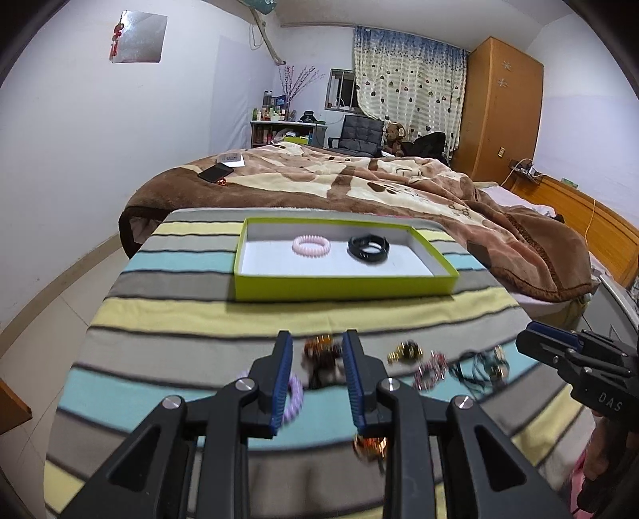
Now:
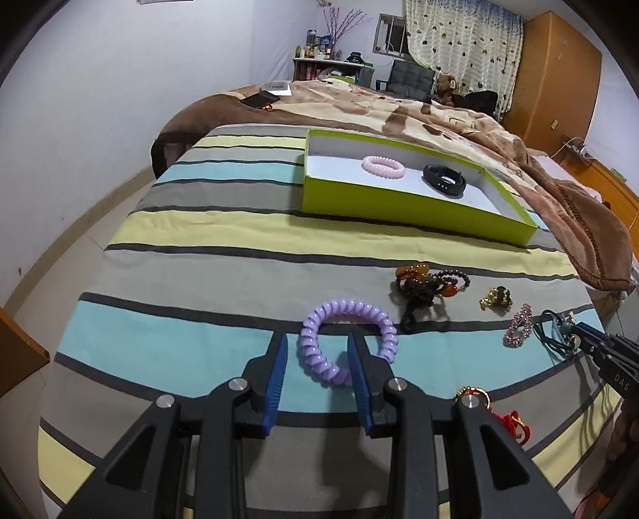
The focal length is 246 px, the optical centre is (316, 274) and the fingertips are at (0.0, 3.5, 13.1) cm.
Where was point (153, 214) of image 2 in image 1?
[124, 301]
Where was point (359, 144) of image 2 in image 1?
[291, 226]
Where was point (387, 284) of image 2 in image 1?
[300, 354]
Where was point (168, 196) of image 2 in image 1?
[134, 286]
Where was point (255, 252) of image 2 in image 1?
[201, 336]
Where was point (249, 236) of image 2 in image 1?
[197, 323]
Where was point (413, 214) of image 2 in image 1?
[329, 291]
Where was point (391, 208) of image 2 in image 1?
[309, 290]
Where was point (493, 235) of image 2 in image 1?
[411, 293]
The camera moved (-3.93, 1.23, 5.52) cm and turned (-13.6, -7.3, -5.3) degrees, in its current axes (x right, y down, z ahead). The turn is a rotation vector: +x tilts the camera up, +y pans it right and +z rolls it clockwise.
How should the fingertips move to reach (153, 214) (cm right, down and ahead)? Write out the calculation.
Match in image 1: (124, 301)
Lens distortion: too large to triangulate
Estimated depth ~ 18.6 cm
Right of the camera ~ -15.0 cm
Down from the camera ~ -5.6 cm
Offset = (right, down, depth) - fingertips = (-15.0, -5.6, 18.6) - (0.0, 3.5, 13.1) = (-15.0, -9.1, 5.5) cm
Between the fingers? no
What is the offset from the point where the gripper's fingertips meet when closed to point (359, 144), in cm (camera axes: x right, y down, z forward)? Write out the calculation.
Match in image 1: (291, 226)
Lens distortion: too large to triangulate
Estimated depth ~ 28.8 cm
Right of the camera ~ 5.6 cm
Down from the camera ~ -17.1 cm
Offset = (right, down, depth) - fingertips = (5.6, -17.1, 28.8) - (0.0, 3.5, 13.1) = (5.6, -20.6, 15.7) cm
Between the fingers? no
